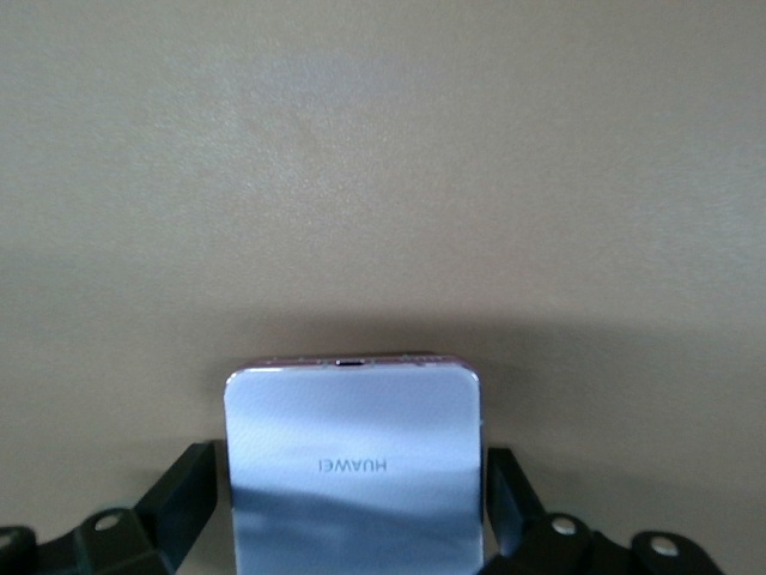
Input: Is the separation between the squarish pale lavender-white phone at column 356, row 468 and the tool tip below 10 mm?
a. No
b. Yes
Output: a. No
